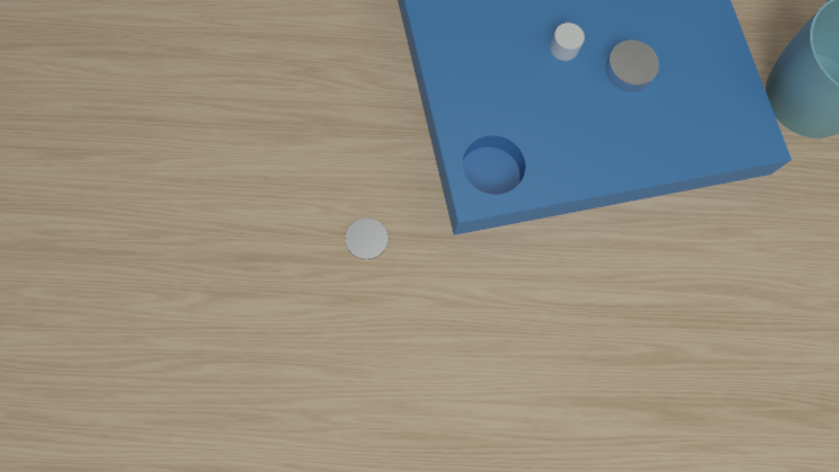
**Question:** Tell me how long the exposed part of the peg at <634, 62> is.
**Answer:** 10mm

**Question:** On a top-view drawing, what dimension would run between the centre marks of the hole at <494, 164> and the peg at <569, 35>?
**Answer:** 91mm

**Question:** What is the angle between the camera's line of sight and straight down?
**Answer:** 17 degrees

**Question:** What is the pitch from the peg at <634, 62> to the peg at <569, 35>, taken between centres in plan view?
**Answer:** 42mm

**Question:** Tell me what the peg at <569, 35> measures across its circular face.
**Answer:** 18mm

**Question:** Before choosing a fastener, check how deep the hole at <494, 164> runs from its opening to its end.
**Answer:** 17mm

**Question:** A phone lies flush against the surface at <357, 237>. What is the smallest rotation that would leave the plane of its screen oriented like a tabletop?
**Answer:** 0 degrees

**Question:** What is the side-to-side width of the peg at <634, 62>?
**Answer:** 30mm

